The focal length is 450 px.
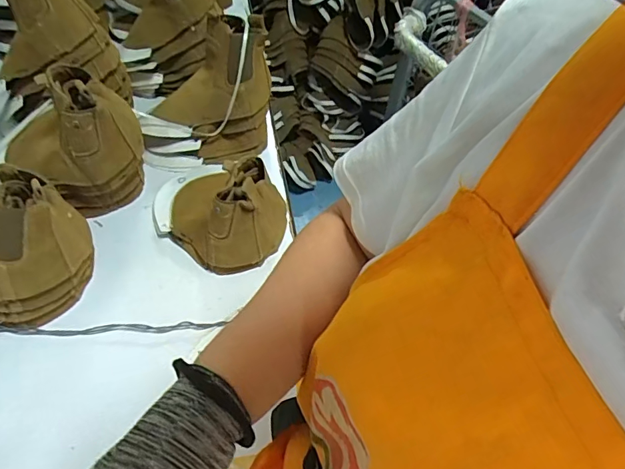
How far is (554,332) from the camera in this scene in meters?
0.18

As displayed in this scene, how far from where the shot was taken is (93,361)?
25.35 inches

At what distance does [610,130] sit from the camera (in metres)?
0.18

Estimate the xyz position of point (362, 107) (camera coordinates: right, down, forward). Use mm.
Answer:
(220, -563, 2020)

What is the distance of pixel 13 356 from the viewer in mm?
643

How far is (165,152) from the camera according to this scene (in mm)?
874

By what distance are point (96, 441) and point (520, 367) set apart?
0.56 metres

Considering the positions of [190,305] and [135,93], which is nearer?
[190,305]

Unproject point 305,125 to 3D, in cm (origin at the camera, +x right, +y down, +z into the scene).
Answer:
(-3.1, -48.7, 203.4)

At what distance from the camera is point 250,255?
2.317 feet

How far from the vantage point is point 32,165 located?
27.57 inches

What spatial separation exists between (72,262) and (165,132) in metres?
0.32

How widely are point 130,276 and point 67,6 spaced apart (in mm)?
457

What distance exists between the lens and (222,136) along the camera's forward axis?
871mm

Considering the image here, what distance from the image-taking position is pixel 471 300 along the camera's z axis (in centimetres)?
20.9

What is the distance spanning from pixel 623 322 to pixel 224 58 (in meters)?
0.79

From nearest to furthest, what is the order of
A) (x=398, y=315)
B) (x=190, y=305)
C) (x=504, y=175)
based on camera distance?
1. (x=504, y=175)
2. (x=398, y=315)
3. (x=190, y=305)

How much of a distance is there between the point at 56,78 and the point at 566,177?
67.1 cm

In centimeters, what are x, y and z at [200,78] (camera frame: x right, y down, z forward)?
(-20.5, -28.5, 83.5)

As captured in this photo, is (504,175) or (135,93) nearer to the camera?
(504,175)

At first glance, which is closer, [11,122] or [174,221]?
[174,221]

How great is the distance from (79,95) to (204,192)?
0.24 metres

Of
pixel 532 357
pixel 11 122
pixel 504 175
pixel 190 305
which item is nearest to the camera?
pixel 532 357
